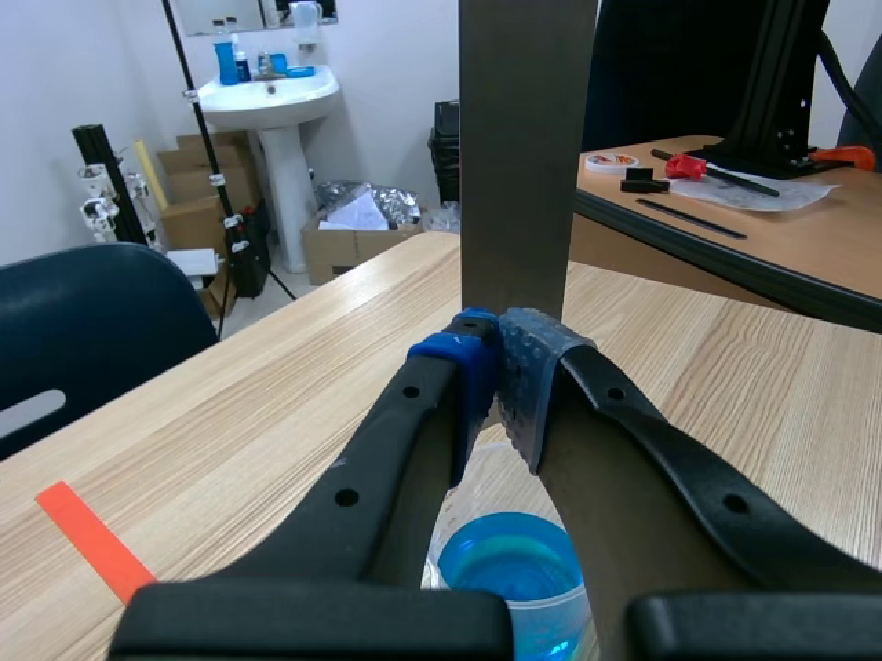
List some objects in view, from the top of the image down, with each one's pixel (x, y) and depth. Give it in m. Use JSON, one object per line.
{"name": "blue bottle", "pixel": [228, 68], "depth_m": 2.282}
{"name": "black computer monitor", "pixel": [739, 72], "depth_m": 1.059}
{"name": "white pedestal sink", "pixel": [276, 109], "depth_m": 2.112}
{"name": "cardboard box", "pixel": [239, 141], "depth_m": 2.320}
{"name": "white tape roll", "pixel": [602, 163], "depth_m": 0.924}
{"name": "red plastic clip", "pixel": [684, 165], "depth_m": 0.840}
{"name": "cardboard box", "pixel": [188, 170], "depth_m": 2.316}
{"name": "clear plastic bag", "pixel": [448, 218], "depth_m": 2.290}
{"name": "cardboard box", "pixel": [199, 223], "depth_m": 2.145}
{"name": "black tripod stand", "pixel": [233, 225], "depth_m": 1.920}
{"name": "cardboard box", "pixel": [328, 254], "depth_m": 2.241}
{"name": "cardboard box", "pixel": [211, 296], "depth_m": 2.046}
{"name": "dark blue chair", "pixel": [90, 324], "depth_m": 0.611}
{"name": "red tape strip", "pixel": [81, 526], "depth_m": 0.363}

